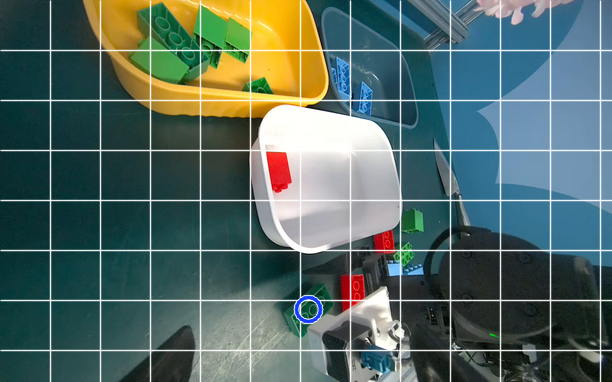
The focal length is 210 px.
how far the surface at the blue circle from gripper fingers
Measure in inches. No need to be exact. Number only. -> 8
